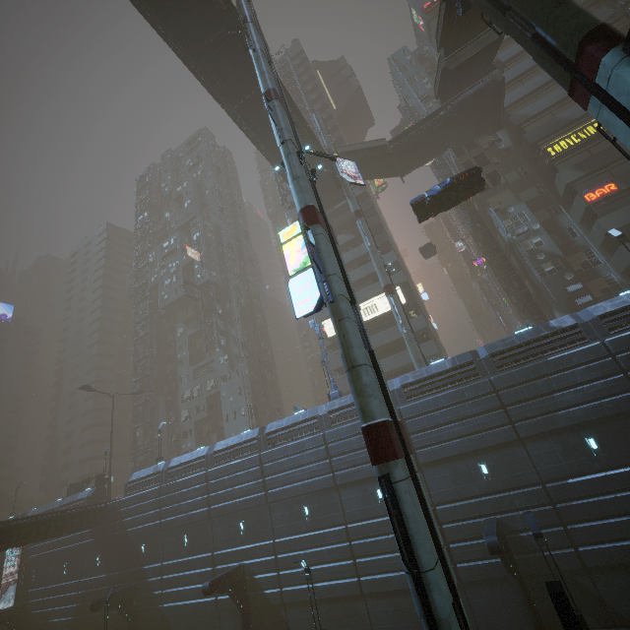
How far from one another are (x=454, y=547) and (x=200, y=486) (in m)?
20.3

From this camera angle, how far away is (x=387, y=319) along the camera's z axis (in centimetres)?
3712

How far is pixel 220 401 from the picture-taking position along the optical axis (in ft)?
170

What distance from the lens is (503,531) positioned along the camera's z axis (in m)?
17.0

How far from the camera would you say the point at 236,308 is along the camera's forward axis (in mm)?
53875

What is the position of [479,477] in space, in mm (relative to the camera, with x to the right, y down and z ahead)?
(9594, 9479, 18328)

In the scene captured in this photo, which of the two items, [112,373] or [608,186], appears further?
[112,373]

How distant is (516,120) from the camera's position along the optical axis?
33.4m

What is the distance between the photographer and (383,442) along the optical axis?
29.7ft

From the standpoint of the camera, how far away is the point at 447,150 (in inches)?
1435

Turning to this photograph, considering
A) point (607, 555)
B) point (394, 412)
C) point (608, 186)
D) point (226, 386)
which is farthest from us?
point (226, 386)

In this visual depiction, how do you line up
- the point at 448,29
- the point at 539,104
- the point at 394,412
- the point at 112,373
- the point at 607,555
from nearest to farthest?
the point at 394,412 < the point at 607,555 < the point at 448,29 < the point at 539,104 < the point at 112,373

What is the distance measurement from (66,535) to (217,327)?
29225 millimetres

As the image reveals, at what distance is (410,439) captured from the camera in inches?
808

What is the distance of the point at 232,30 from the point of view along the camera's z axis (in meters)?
23.8

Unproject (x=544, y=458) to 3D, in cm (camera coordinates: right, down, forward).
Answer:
(1255, 782, 1720)

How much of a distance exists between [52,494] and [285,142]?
262 ft

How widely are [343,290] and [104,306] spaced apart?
80.7 meters

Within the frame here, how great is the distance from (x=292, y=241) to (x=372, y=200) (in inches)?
1412

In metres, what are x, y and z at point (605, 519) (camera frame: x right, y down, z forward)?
(14.23, 10.00, 15.41)

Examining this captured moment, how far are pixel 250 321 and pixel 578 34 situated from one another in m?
52.7

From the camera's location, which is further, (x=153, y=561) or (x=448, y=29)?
(x=153, y=561)

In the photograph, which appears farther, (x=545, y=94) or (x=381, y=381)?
(x=545, y=94)
